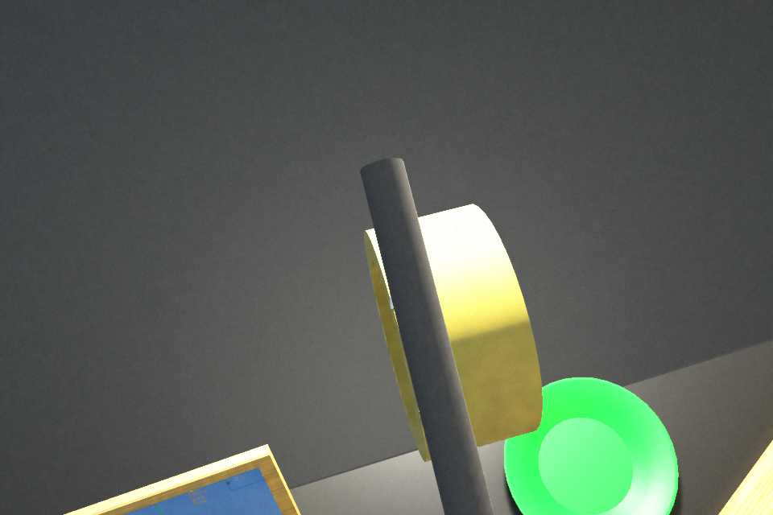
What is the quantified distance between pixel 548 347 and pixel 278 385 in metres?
0.488

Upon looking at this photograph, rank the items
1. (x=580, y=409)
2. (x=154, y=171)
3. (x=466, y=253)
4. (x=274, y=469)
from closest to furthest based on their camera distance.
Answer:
(x=466, y=253) < (x=274, y=469) < (x=580, y=409) < (x=154, y=171)

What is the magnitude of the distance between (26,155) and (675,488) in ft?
4.491

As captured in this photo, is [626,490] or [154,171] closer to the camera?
[626,490]

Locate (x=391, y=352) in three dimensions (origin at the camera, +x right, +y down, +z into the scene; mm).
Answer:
(3, 47, 348)

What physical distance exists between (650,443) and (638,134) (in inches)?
38.76

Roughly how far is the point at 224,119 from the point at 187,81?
132 millimetres

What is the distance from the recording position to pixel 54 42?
157.4cm

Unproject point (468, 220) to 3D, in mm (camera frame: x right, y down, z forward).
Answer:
(33, -15, 288)

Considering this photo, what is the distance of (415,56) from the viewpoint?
1541mm

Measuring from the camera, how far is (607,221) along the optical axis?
1375 mm

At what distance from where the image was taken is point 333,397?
1248 mm

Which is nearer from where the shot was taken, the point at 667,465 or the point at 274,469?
the point at 274,469

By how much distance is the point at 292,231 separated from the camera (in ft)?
4.523

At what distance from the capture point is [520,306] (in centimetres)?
26.5

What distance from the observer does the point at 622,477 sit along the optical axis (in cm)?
60.4

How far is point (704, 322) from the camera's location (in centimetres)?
129.1
